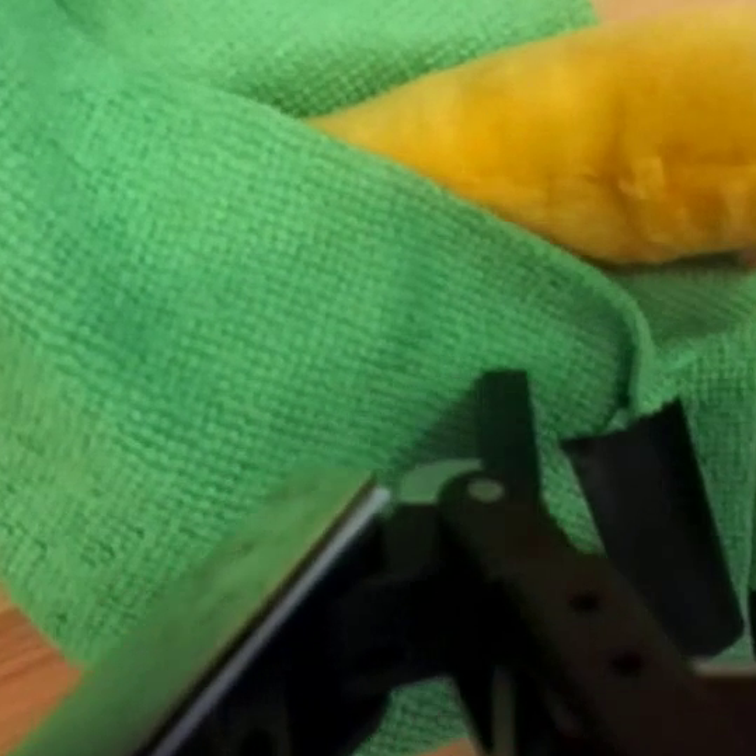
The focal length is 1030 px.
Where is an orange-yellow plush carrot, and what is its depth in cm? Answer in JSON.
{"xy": [716, 132], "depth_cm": 14.9}
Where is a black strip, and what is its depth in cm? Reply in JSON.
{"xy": [658, 528], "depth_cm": 17.8}
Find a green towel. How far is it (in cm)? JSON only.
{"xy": [169, 239], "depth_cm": 15.9}
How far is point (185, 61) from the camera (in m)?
0.16
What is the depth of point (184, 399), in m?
0.16
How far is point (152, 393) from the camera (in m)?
0.16
